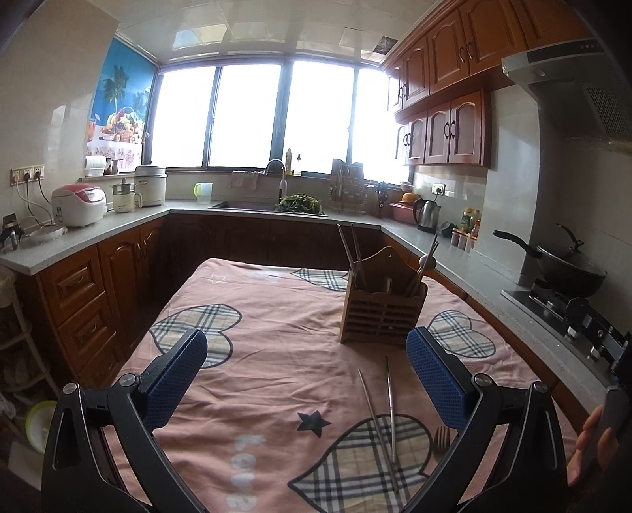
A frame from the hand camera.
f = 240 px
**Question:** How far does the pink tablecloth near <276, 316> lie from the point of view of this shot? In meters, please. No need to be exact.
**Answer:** 0.51

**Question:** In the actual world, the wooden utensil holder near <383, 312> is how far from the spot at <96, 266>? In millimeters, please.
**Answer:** 1121

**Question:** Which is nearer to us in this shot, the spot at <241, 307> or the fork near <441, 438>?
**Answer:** fork near <441, 438>

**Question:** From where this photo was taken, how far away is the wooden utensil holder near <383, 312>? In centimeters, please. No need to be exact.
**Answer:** 42

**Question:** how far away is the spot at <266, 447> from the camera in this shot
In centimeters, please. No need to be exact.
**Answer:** 22

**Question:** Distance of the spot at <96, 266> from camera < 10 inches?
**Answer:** no

